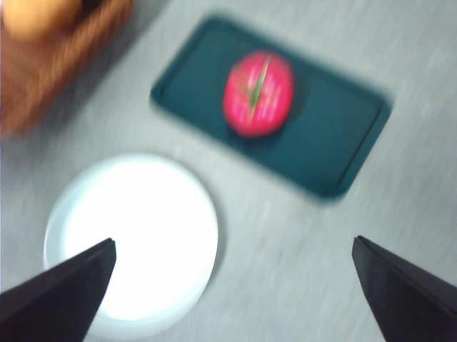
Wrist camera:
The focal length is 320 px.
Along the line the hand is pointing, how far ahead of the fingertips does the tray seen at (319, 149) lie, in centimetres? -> 26.1 centimetres
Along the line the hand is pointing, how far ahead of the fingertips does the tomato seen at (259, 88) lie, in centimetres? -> 23.1 centimetres
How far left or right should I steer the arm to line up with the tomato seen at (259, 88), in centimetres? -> right by 2.5 centimetres
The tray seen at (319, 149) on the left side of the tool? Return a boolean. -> false
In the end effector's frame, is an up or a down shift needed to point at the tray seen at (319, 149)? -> down
